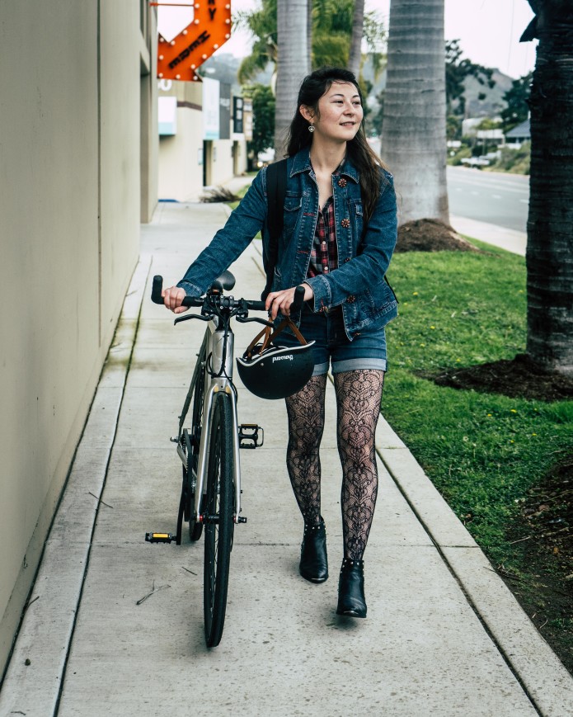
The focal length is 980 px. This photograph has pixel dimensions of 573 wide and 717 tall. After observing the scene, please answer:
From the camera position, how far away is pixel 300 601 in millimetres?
3818

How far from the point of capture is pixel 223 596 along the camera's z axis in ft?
10.7

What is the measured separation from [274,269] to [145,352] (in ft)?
14.6

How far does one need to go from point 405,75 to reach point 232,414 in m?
12.3

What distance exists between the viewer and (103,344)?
7.59 meters

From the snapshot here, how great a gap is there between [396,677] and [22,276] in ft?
6.33

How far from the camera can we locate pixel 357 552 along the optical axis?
3.74 m

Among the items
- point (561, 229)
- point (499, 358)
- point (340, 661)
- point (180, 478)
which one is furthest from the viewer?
point (499, 358)

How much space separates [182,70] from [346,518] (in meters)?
19.2

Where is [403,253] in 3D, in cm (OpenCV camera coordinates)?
(176, -158, 1469)

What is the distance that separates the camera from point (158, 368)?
7602 millimetres

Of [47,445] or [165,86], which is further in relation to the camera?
[165,86]

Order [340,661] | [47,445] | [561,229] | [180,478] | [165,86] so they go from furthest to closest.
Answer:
[165,86] > [561,229] > [180,478] > [47,445] > [340,661]

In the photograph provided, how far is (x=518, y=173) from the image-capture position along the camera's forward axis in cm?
7269

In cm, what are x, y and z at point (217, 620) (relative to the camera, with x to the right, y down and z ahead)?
(-23, 89, 331)

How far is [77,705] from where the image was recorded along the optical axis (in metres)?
3.03

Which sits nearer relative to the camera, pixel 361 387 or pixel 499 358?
pixel 361 387

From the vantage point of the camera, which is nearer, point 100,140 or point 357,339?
point 357,339

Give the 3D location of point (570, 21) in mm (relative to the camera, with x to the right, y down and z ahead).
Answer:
(1924, -2280, 6602)

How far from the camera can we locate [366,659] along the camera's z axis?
338cm

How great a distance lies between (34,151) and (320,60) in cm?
4209

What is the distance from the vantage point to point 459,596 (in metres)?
3.89

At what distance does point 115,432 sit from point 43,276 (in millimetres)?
1978
